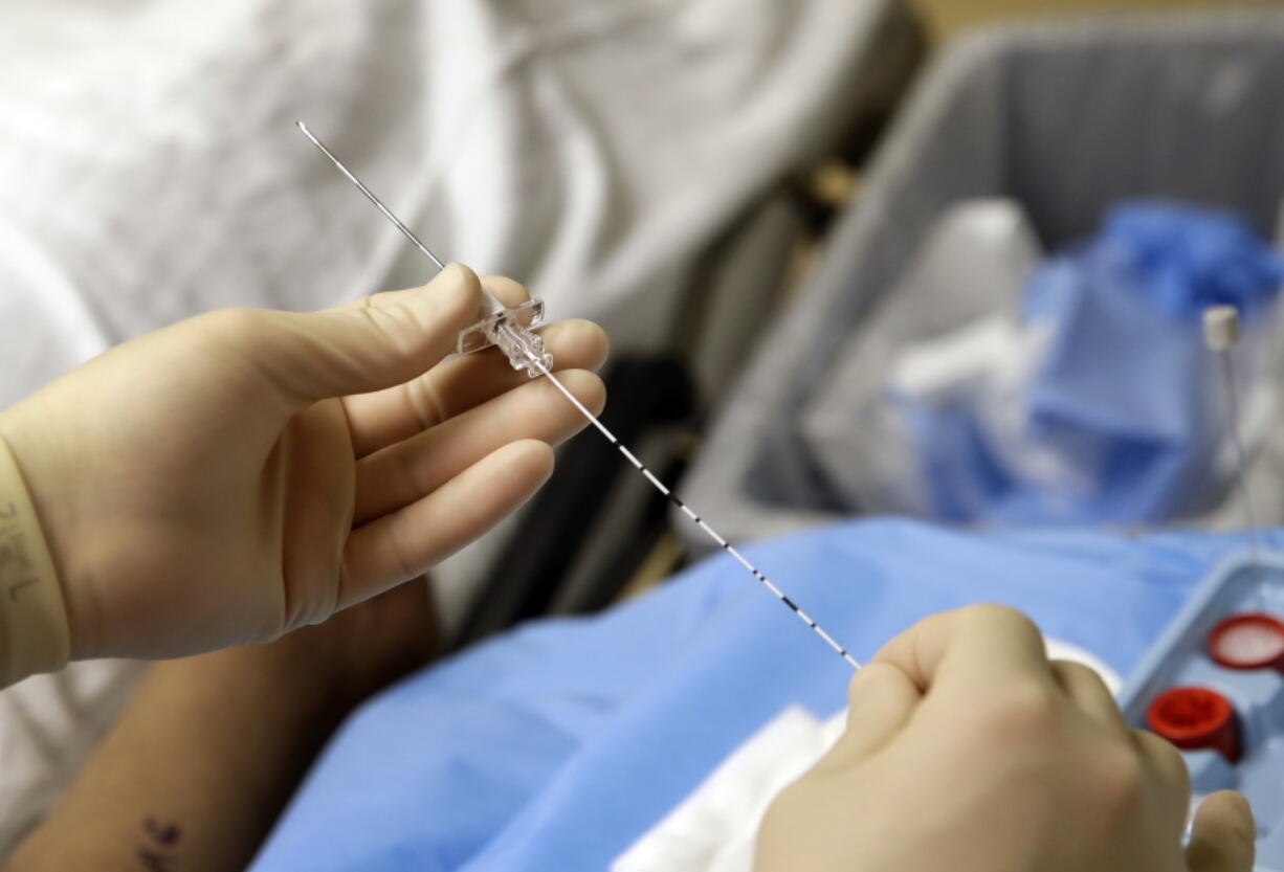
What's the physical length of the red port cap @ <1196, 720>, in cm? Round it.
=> 3 centimeters
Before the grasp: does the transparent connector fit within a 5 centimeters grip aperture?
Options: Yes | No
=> Yes
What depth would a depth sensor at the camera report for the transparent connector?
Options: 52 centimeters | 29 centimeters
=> 52 centimeters
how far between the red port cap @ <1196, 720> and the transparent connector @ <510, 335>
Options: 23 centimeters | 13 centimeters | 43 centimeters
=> 23 centimeters
